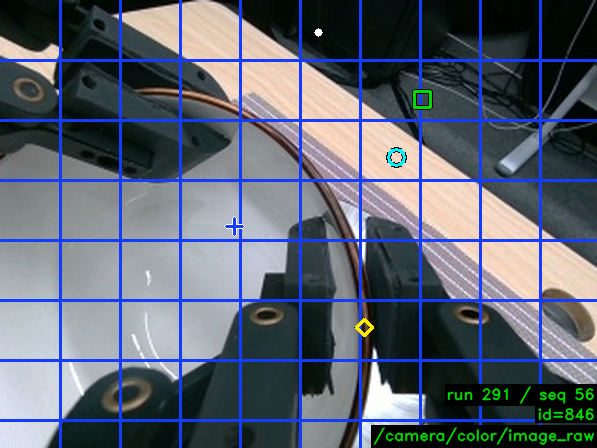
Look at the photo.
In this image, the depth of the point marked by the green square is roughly one thousand seven hundred ninety-six millimetres.
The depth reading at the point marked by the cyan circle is four hundred nineteen millimetres.
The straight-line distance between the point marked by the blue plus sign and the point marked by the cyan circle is three hundred twenty-five millimetres.
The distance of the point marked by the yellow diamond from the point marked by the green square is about one thousand eight hundred ninety-six millimetres.
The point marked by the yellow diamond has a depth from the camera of seventy-two millimetres.
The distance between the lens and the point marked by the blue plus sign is one hundred twenty-six millimetres.
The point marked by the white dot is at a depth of one thousand six hundred thirty-nine millimetres.
